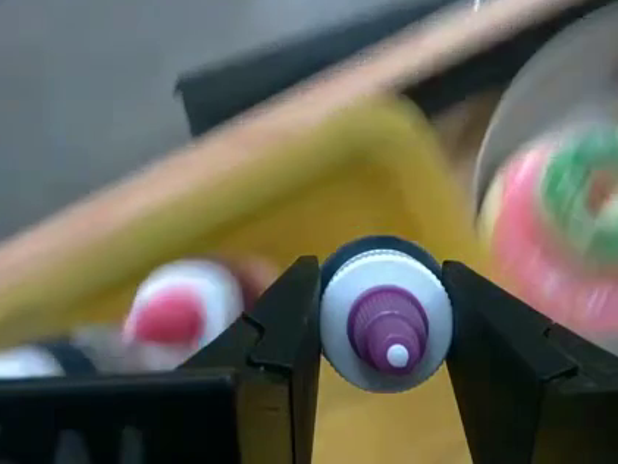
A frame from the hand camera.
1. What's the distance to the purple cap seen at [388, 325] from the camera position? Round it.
8 centimetres
